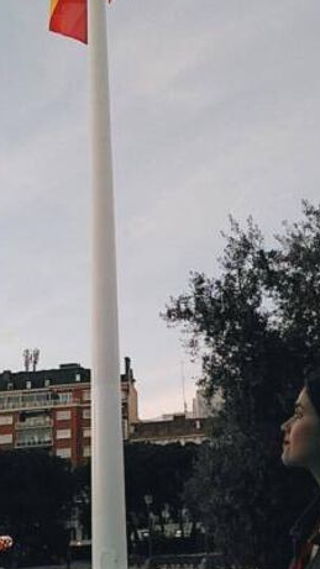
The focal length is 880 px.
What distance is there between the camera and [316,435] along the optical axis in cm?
277

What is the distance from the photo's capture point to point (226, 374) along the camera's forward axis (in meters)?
15.8

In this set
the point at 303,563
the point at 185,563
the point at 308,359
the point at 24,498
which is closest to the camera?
the point at 303,563

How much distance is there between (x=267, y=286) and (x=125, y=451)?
56223 mm

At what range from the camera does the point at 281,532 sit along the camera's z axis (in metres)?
14.6

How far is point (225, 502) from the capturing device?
1487 cm

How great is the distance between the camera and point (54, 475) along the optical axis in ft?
223

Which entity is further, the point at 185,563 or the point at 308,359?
the point at 185,563

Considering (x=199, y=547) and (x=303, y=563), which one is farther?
(x=199, y=547)

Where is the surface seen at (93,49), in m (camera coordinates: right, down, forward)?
(-2.21, -7.77, 28.91)

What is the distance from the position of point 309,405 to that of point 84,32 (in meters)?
29.0

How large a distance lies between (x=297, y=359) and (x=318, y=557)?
13.1 m

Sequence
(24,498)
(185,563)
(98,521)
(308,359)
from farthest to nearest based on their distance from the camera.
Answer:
1. (24,498)
2. (185,563)
3. (98,521)
4. (308,359)

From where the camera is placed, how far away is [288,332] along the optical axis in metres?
15.5

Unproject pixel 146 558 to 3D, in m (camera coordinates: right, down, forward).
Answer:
(-0.88, 18.18, 59.65)

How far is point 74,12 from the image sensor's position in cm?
2992

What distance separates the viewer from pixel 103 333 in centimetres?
2695

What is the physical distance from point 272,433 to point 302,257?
3385 millimetres

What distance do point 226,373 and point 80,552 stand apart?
57648mm

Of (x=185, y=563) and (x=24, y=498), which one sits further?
(x=24, y=498)

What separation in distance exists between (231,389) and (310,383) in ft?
42.7

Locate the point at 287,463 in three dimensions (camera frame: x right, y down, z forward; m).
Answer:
(0.41, 0.58, 2.86)

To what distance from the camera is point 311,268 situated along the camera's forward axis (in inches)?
639
